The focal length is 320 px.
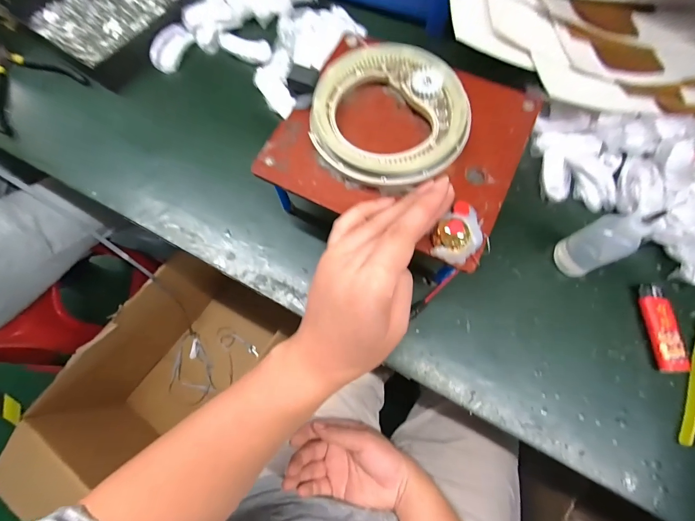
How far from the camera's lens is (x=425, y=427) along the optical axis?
0.48 meters

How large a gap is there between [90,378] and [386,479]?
758 mm

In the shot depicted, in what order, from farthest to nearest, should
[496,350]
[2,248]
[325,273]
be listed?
[2,248]
[496,350]
[325,273]

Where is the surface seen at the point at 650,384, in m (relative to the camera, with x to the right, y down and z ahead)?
(0.281, 0.114, 0.295)

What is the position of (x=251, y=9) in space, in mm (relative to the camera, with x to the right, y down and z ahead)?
(-127, -333, 424)

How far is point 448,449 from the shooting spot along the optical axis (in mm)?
446

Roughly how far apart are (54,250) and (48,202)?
89mm

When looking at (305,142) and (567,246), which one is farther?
(567,246)

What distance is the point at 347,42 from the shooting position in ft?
1.02

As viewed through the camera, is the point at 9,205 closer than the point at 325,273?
No

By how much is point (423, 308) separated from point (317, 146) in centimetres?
18.1

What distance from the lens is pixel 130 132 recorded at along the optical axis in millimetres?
425

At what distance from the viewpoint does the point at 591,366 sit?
300mm

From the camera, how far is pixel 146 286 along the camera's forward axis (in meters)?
0.77

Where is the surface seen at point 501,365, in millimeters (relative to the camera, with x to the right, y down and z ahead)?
(146, 99, 302)

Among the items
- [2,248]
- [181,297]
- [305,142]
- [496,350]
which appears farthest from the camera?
[181,297]

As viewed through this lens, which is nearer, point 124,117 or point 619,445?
point 619,445

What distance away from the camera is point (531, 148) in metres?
0.36

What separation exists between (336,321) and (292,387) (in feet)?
0.22

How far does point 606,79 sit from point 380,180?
32.8 centimetres

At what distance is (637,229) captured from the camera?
25.5 cm

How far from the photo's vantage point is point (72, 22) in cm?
42.8

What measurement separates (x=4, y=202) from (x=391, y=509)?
778 mm
